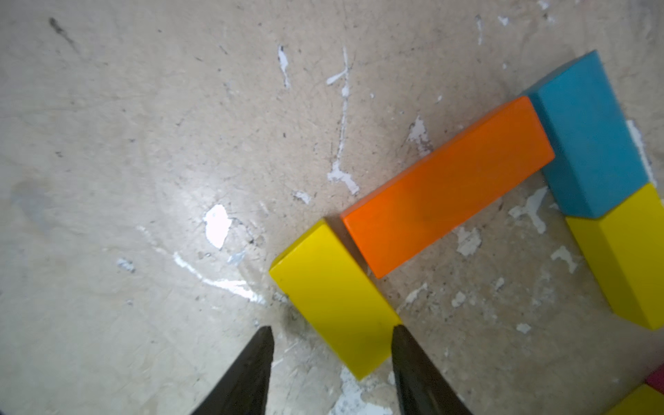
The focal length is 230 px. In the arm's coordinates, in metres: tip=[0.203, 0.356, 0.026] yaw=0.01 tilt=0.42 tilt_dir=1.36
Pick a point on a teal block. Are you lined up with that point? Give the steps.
Teal block: at (589, 143)
Where the gripper would land: (331, 337)
Error right in the picture ≈ 0.109 m
Error up in the picture ≈ 0.076 m
Picture right, in the arm's axes = (cos(yaw), sin(yaw)) = (cos(0.01), sin(0.01)) = (1.000, 0.010)
Picture up, in the arm's axes = (-sin(yaw), cos(yaw)) = (-0.010, 1.000)
Move = error right × picture right + error up × picture up = 0.109 × (1.000, 0.010) + 0.076 × (-0.010, 1.000) = (0.108, 0.077) m
Goal = tip + move = (0.203, 0.356) + (0.108, 0.077) = (0.311, 0.433) m
Length of the move = √(0.108² + 0.077²) = 0.133 m
Lined up (within 0.02 m)? 0.133 ≥ 0.02, so no
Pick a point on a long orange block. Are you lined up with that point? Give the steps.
Long orange block: at (449, 187)
Where the gripper would land: (331, 337)
Error right in the picture ≈ 0.049 m
Error up in the picture ≈ 0.059 m
Picture right, in the arm's axes = (cos(yaw), sin(yaw)) = (cos(0.01), sin(0.01)) = (1.000, 0.010)
Picture up, in the arm's axes = (-sin(yaw), cos(yaw)) = (-0.010, 1.000)
Move = error right × picture right + error up × picture up = 0.049 × (1.000, 0.010) + 0.059 × (-0.010, 1.000) = (0.048, 0.059) m
Goal = tip + move = (0.203, 0.356) + (0.048, 0.059) = (0.251, 0.415) m
Length of the move = √(0.048² + 0.059²) = 0.076 m
Lined up (within 0.02 m)? 0.076 ≥ 0.02, so no
